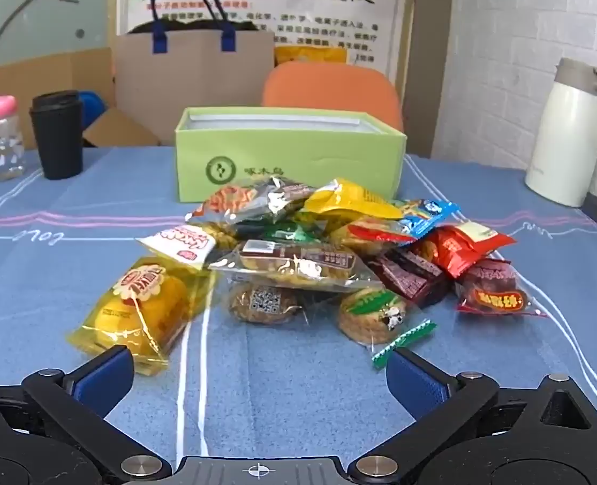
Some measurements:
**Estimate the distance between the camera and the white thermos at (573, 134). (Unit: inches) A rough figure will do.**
22 inches

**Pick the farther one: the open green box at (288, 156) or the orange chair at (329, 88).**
the orange chair

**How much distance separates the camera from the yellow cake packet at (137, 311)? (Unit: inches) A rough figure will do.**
9 inches

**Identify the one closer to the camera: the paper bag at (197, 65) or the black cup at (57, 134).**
the black cup

